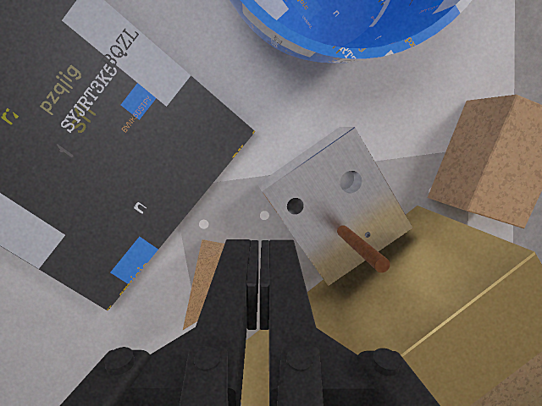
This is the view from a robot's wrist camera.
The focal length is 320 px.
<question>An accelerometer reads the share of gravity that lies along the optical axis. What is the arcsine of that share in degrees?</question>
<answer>75 degrees</answer>
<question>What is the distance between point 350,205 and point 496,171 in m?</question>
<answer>0.096 m</answer>
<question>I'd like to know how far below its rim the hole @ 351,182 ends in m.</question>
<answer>0.014 m</answer>
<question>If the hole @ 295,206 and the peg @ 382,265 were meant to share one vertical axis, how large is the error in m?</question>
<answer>0.038 m</answer>
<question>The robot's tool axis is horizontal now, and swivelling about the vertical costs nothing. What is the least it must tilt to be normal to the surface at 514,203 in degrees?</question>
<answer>90 degrees</answer>
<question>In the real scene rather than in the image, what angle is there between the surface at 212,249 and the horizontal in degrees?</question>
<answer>90 degrees</answer>
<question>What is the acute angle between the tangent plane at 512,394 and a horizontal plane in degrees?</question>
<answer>0 degrees</answer>
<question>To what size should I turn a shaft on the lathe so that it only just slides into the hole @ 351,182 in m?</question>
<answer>0.015 m</answer>
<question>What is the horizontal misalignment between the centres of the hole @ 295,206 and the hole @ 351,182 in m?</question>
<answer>0.040 m</answer>
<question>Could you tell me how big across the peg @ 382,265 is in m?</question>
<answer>0.008 m</answer>
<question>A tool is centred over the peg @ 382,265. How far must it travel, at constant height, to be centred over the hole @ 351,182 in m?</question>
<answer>0.034 m</answer>
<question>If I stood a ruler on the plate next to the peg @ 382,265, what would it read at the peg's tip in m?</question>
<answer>0.058 m</answer>
